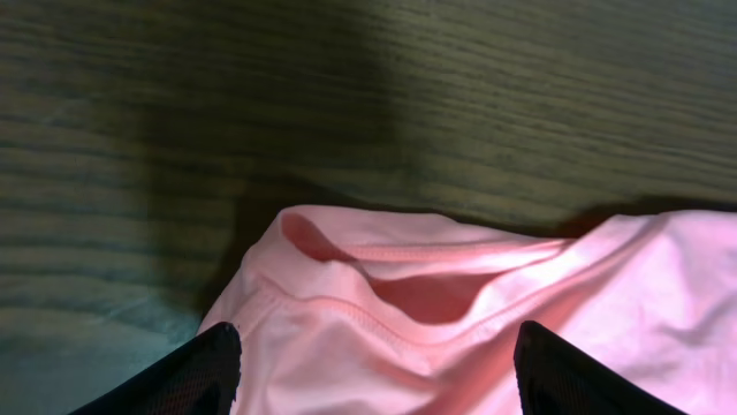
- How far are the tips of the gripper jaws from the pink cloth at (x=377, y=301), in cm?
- Approximately 5.5 cm.
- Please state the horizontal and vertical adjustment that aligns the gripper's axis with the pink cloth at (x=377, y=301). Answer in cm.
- Right: 0.3 cm and down: 2.7 cm.
